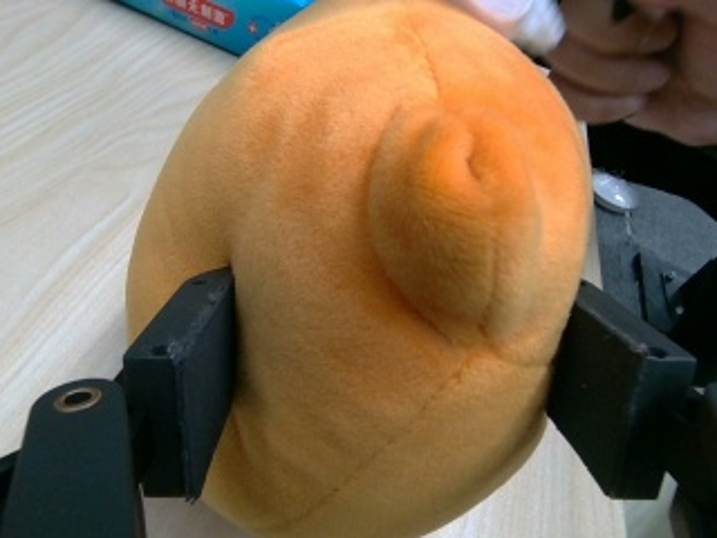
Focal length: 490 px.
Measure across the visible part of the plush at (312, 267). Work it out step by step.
Real size ≈ 8.6 cm
Edges: (131, 267), (581, 267)
Size in pixels = 581 - 131 = 450 px
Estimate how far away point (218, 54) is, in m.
0.32
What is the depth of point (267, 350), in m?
0.08
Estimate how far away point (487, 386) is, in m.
0.07
